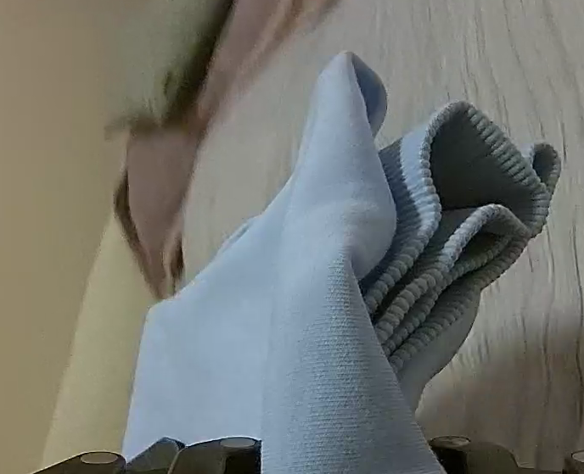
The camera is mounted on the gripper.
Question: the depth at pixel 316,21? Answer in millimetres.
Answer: 914 mm

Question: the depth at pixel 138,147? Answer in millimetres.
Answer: 1201 mm

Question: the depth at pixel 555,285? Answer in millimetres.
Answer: 311 mm

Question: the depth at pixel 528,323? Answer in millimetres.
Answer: 322 mm

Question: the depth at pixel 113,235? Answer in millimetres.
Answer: 1380 mm

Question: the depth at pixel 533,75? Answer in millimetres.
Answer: 395 mm

